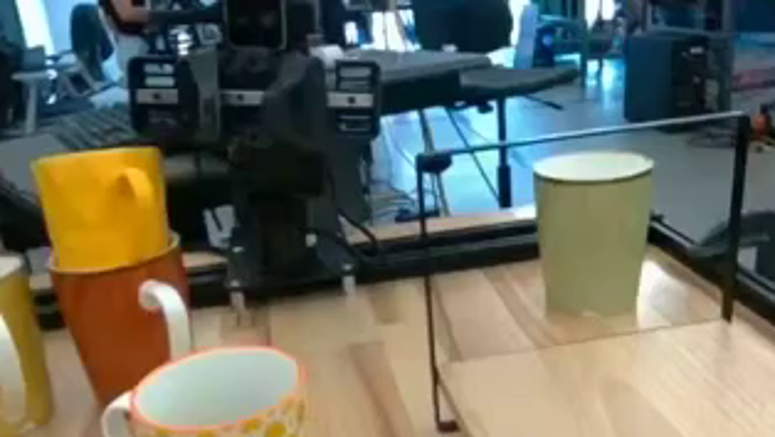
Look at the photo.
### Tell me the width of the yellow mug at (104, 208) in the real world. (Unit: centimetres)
7.7 cm

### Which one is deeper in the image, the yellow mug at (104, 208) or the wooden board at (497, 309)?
the wooden board

